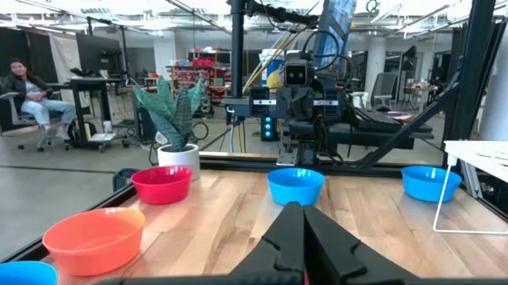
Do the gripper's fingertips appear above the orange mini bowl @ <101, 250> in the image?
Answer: Yes.
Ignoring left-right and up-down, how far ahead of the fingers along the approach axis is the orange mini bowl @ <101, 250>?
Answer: About 16.9 centimetres, forward only.
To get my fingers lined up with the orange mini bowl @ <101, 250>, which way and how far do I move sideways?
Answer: From here, 20.3 centimetres to the left.
